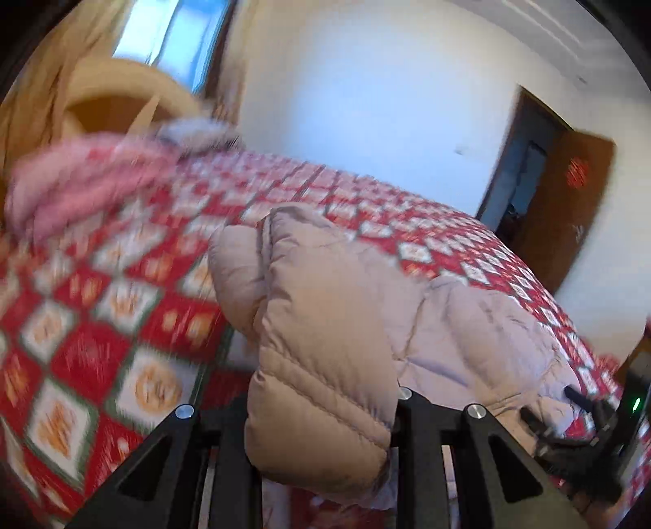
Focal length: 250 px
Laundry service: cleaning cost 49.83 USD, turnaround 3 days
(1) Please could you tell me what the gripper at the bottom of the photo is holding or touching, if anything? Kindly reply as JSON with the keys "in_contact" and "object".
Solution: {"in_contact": true, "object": "puffy beige quilted garment"}
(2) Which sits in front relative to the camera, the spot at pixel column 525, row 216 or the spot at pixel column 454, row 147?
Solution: spot at pixel column 454, row 147
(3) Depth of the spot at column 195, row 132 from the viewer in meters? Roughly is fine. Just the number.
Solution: 0.9
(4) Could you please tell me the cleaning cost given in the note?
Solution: The cleaning cost given is 49.83 USD.
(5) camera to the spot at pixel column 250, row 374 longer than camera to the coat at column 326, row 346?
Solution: Yes
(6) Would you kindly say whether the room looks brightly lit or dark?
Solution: The room looks brightly lit, with daylight showing at the window.
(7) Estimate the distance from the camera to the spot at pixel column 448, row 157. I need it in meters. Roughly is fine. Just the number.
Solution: 2.0
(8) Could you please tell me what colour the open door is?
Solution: The open door is brown.
